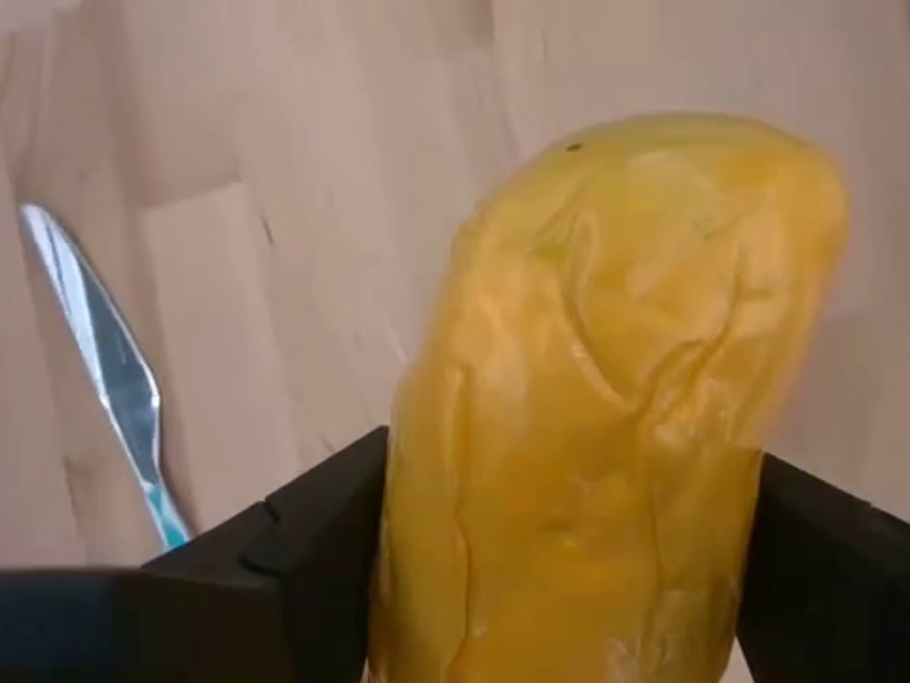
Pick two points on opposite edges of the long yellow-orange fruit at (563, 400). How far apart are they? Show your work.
Real size ≈ 4.4 cm
Endpoints: (417, 359), (758, 455)
Size in pixels = √((758 - 417)² + (455 - 359)²) = 354 px
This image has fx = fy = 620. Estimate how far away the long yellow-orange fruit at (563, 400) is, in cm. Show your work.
Depth = focal length × real size / size in pixels = 620 × 4.4 / 354 = 7.7 cm
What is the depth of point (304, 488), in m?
0.079
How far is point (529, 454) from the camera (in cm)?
7.2
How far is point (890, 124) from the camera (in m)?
0.168
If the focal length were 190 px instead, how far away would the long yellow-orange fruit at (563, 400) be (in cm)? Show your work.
Depth = focal length × real size / size in pixels = 190 × 4.4 / 354 = 2.4 cm
